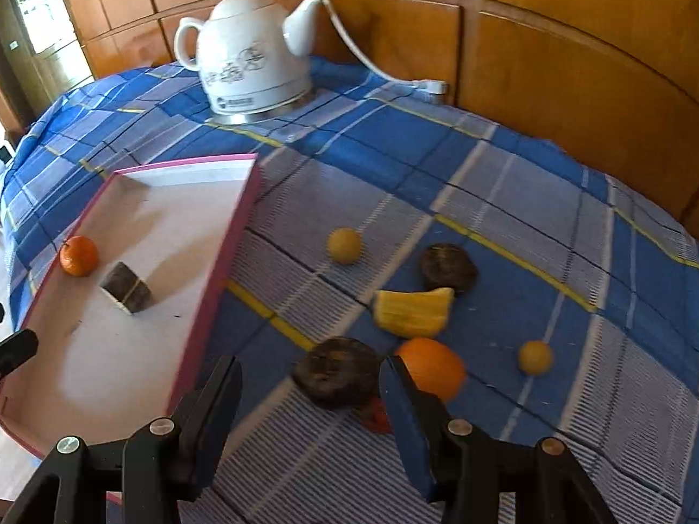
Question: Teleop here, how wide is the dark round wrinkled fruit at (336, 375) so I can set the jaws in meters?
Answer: 0.045m

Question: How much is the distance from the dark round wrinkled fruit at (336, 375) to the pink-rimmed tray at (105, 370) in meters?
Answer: 0.178m

